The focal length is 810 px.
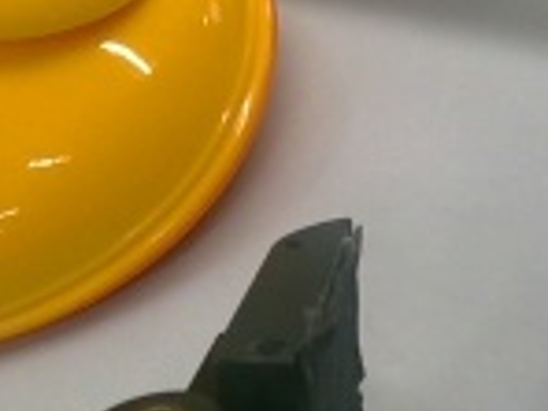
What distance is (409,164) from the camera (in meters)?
0.15

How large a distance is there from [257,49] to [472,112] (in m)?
0.04

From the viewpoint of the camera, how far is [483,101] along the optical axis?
154 millimetres

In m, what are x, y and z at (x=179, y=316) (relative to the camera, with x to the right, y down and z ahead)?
(-0.016, 0.020, 0.148)

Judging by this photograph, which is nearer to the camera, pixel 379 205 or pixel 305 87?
pixel 379 205

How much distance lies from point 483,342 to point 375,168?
0.139ft

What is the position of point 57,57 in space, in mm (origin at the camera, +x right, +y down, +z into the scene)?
(-34, -24, 142)

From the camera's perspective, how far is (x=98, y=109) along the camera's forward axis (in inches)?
5.56

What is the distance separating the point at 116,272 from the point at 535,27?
0.10 meters

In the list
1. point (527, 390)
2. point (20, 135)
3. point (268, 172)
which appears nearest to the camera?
point (527, 390)

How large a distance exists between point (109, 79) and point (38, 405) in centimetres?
5.6

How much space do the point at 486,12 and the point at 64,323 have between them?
0.341ft

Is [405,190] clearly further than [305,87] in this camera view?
No

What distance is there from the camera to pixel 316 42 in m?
0.18

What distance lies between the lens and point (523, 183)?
140 mm

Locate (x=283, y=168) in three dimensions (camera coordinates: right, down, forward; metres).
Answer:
(0.002, -0.007, 0.160)

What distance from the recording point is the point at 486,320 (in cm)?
12.7

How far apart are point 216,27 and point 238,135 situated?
0.02 m

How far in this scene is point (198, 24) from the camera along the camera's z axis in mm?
145

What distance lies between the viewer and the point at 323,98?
16.8cm

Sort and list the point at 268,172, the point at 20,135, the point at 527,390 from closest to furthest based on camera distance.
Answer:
the point at 527,390 → the point at 20,135 → the point at 268,172

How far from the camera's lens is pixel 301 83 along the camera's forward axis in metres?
0.17

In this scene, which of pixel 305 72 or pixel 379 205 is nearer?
pixel 379 205
